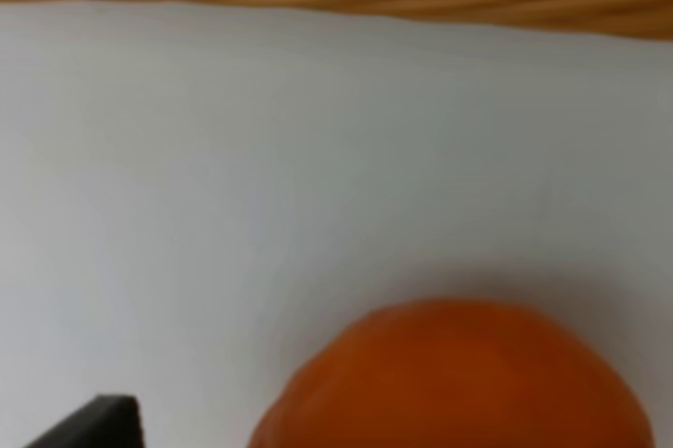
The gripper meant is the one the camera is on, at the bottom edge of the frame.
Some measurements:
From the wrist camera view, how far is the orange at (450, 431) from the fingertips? roughly 3 mm
